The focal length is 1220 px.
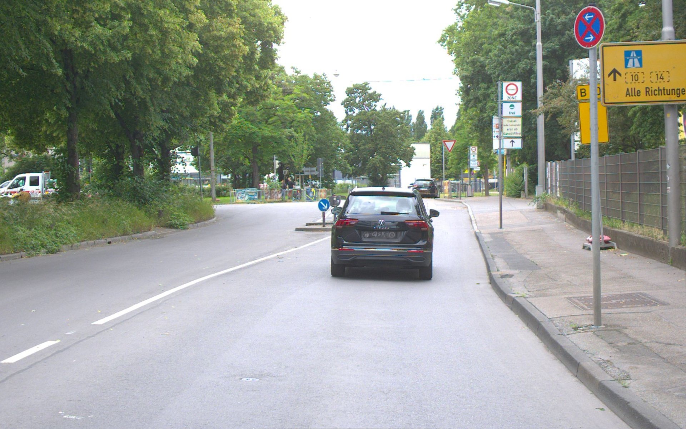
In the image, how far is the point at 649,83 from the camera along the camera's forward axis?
19534mm

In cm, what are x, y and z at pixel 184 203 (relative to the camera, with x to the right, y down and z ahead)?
(-588, -26, 4617)

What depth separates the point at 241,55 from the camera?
4319 cm

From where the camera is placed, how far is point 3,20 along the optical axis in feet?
99.6

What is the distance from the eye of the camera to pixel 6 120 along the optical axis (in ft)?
122

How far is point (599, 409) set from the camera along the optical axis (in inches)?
348

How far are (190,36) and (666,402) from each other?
28.9 meters

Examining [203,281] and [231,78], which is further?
[231,78]

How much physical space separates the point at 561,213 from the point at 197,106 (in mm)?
15141

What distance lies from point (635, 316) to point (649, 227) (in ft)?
40.4

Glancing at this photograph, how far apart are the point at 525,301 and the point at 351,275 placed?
574 centimetres

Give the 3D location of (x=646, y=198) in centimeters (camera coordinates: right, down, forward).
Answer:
(617, -23, 2468)

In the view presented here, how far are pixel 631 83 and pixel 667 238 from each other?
363 centimetres

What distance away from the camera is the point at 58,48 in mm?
32520

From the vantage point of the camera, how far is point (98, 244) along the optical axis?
3144cm

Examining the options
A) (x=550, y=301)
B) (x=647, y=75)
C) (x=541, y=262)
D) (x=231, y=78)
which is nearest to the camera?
(x=550, y=301)

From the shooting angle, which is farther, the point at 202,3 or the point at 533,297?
the point at 202,3

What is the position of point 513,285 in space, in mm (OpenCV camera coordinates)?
(2685, 1164, 19063)

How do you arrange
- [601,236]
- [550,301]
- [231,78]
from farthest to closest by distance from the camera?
[231,78], [601,236], [550,301]

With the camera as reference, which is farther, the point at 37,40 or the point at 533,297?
the point at 37,40

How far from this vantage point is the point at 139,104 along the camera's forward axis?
43.7 meters

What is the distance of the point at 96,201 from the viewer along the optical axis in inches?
1337

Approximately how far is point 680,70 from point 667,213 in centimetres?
372
